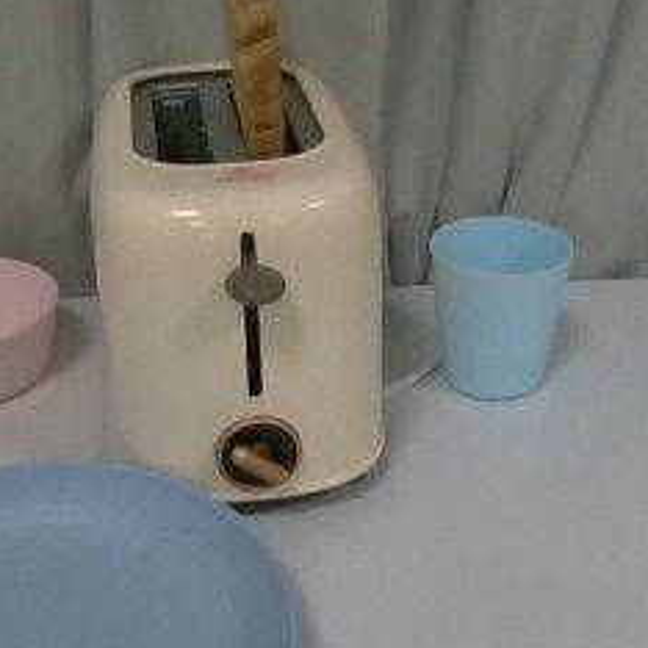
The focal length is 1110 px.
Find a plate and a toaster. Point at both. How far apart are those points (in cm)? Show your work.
Plate: pixel (120, 638), depth ≈ 45.8 cm
Toaster: pixel (242, 270), depth ≈ 45.6 cm
Offset across the image ≈ 16.1 cm
Depth offset = 45.8 - 45.6 = 0.2 cm
Total distance = √(offset across the image² + depth offset²) = √(16.1² + 0.2²) = 16.1 cm
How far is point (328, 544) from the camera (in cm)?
51.3
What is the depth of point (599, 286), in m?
0.722
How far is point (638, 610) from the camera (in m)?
0.472
